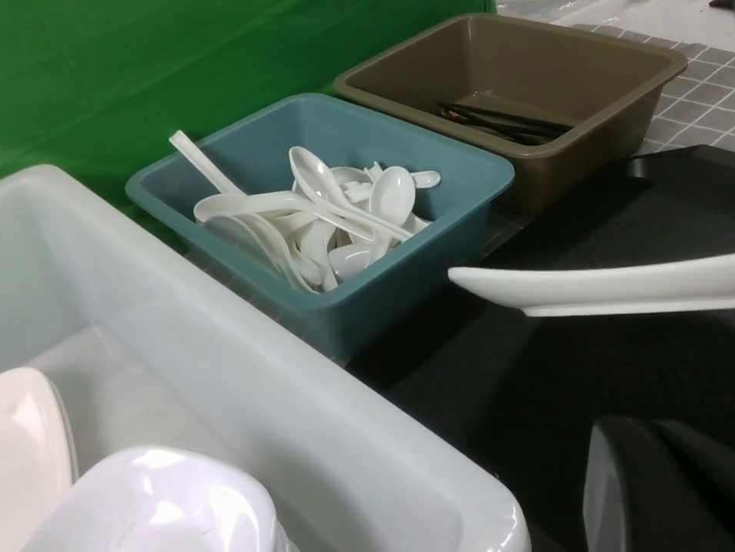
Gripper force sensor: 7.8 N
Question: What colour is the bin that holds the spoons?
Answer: The bin with the spoons is a muted blue-green.

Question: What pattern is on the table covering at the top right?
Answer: A grid of pale lines

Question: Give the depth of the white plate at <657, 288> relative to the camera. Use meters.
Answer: 0.334

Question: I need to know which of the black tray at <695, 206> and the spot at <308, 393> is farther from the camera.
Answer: black tray at <695, 206>

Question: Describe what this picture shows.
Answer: Plastic bins holding spoons, dishes and some thin dark items stand on a table beside a dark tray, with a white dish seen edge-on above it.

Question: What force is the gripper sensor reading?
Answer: 7.8 N

